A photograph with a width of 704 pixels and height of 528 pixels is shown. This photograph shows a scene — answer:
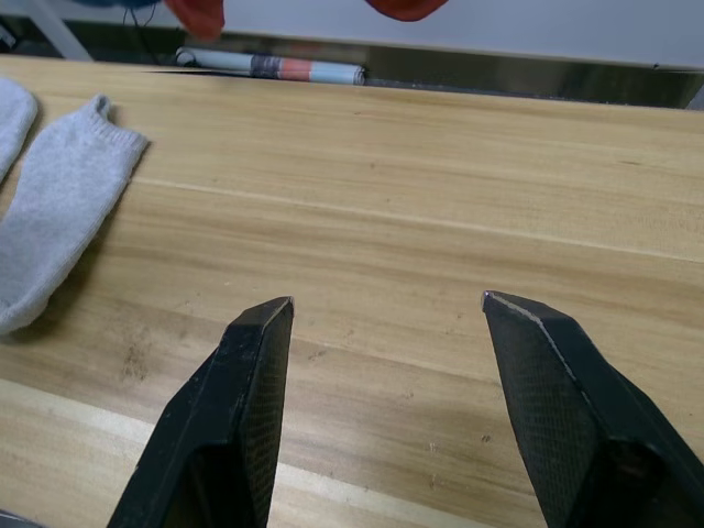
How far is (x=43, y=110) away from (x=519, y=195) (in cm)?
35.8

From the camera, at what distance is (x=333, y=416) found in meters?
0.187

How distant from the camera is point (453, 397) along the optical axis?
0.183 m

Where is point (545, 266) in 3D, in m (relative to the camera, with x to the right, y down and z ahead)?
(0.095, 0.001, 0.212)

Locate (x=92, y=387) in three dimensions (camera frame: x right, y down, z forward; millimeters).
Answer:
(-129, 61, 213)

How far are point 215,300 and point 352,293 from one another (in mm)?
74

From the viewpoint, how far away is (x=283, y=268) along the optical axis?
0.234m

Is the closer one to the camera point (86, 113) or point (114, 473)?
point (114, 473)

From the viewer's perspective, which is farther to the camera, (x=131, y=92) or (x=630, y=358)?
(x=131, y=92)

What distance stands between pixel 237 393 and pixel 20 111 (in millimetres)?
374

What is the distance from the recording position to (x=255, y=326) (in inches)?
3.06

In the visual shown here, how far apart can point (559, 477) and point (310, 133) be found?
0.253m

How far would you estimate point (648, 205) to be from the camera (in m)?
0.218

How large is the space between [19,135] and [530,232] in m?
0.358

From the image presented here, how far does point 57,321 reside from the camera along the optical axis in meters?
0.235

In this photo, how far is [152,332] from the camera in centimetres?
22.5

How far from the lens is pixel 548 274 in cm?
21.0

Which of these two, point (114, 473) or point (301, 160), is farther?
point (301, 160)

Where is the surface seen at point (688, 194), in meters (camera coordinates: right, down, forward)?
(0.170, -0.035, 0.217)

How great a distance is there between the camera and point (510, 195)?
0.773ft

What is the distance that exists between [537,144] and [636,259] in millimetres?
84
